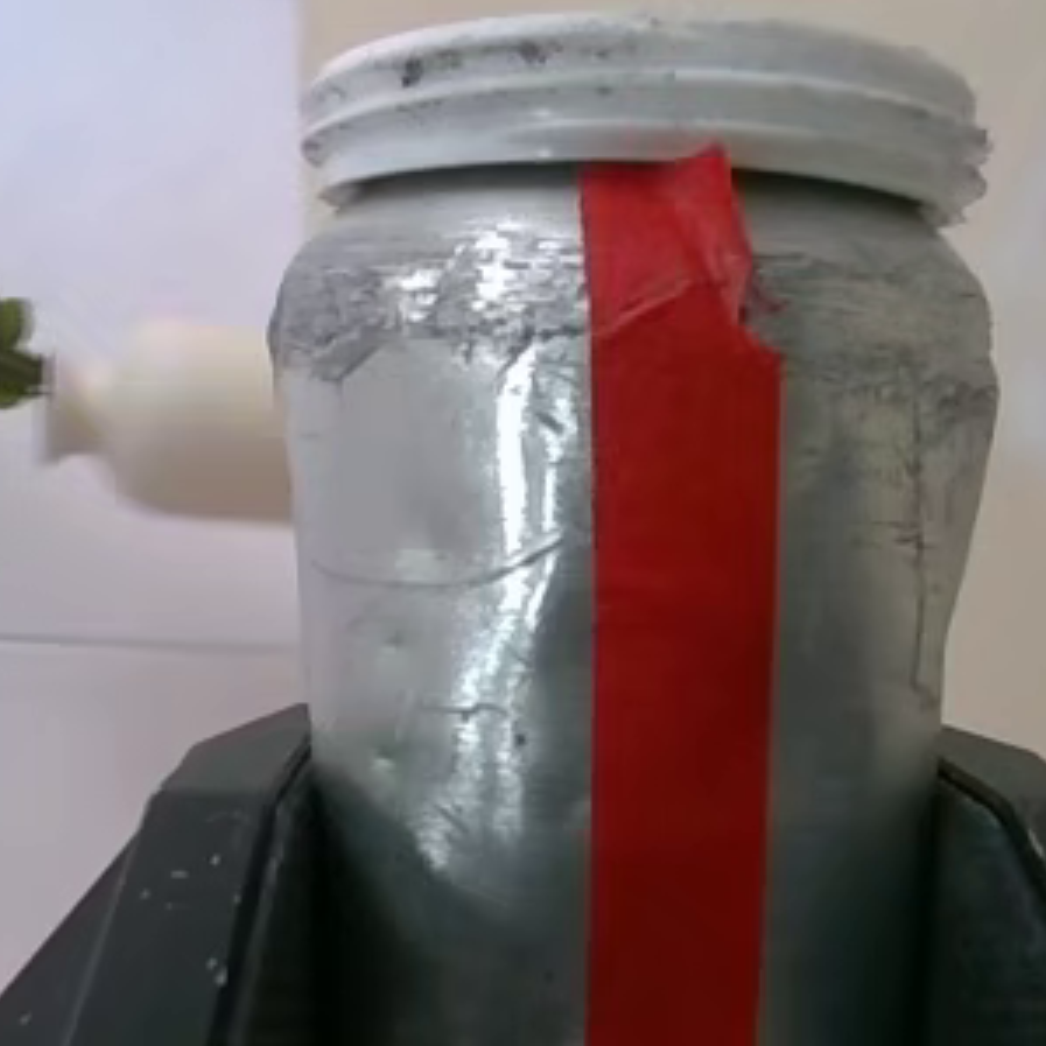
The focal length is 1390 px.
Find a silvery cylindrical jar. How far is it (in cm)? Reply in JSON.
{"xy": [432, 379], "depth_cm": 7.4}
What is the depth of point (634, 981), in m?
0.073
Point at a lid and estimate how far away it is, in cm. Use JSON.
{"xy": [543, 85], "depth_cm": 7.2}
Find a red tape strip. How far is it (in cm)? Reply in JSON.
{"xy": [683, 379], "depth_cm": 7.0}
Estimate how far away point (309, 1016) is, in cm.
8.4
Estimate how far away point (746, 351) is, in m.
0.070
